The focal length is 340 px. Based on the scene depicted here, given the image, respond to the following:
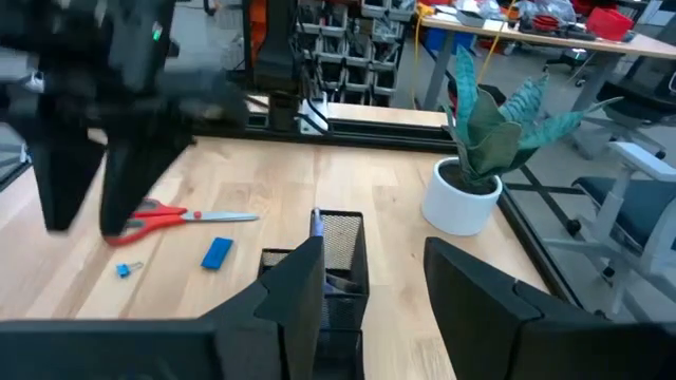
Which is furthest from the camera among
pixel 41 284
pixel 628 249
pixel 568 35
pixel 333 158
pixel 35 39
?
pixel 568 35

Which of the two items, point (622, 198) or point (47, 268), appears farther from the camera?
point (622, 198)

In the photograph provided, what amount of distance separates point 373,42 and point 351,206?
1.821m

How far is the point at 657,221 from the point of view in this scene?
1166mm

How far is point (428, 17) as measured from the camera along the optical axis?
2.010 m

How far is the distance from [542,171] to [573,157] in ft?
1.413

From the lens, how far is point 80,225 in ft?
1.368

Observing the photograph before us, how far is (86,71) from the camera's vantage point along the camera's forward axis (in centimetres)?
19.5

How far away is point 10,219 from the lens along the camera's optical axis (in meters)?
0.413

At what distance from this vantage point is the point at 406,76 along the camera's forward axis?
9.556 ft

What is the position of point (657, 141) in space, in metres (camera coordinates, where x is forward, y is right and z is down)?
(2.754, 2.602, -0.407)

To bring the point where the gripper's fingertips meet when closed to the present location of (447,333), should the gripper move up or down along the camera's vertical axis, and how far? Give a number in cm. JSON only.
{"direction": "down", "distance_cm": 1.8}

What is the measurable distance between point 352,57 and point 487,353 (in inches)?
86.72

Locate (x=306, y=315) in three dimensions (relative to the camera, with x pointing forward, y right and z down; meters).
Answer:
(0.077, -0.007, 0.028)

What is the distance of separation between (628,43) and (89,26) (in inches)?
115.51

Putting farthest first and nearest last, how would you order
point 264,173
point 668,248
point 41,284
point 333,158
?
point 668,248 > point 333,158 > point 264,173 > point 41,284

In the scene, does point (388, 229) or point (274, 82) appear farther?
point (274, 82)

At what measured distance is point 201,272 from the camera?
0.386 metres

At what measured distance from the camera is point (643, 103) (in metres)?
2.395

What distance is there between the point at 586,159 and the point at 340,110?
255.4 centimetres

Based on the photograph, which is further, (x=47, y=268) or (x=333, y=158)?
(x=333, y=158)

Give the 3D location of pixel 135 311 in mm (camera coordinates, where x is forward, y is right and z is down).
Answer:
(341, -205, 121)

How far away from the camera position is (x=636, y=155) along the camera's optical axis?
1.160 m

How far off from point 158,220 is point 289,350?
1.396 ft

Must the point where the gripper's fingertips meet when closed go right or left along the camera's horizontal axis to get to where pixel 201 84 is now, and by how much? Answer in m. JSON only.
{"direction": "left", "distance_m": 0.084}

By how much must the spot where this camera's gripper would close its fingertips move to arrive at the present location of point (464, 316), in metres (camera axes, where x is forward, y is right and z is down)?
(-0.031, 0.018, 0.010)

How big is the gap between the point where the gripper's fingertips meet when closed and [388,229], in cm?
37.3
